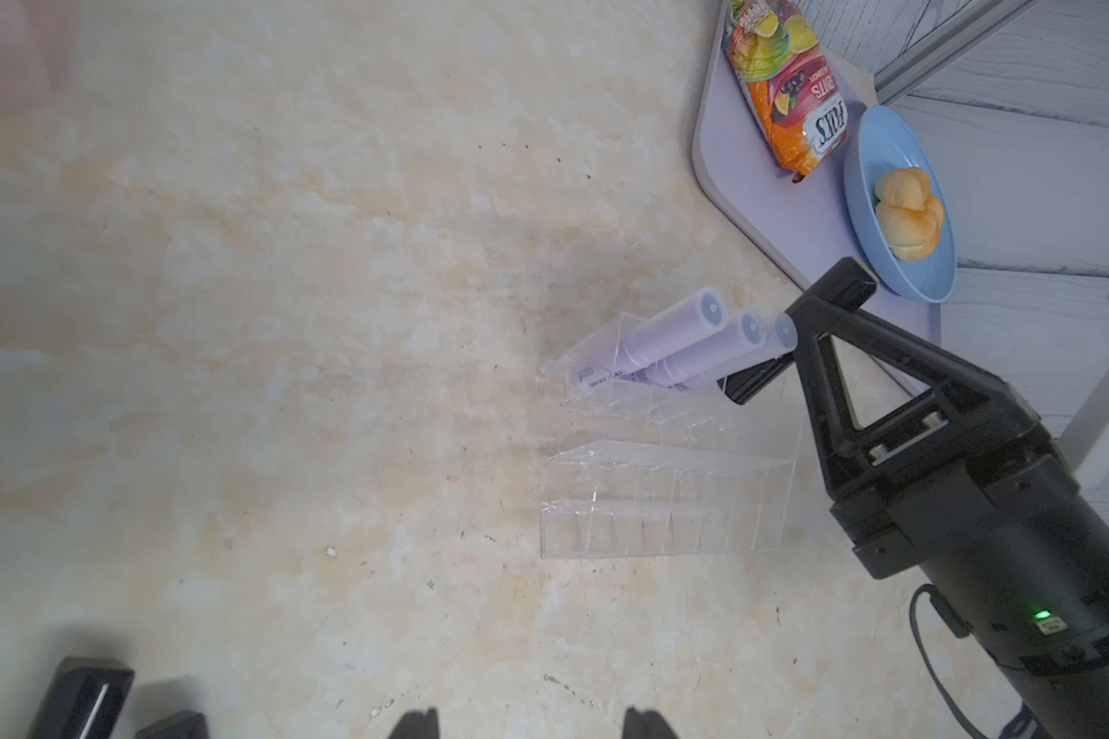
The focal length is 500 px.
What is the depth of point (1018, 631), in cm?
17.5
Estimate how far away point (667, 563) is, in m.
0.296
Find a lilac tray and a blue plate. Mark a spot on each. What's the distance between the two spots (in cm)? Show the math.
Lilac tray: at (794, 219), depth ≈ 42.8 cm
Blue plate: at (883, 148), depth ≈ 52.1 cm
Difference across the image ≈ 18.1 cm
Depth difference = 52.1 - 42.8 = 9.3 cm
Straight-line distance = √(difference across the image² + depth difference²) = √(18.1² + 9.3²) = 20.3 cm
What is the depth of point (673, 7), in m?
0.397
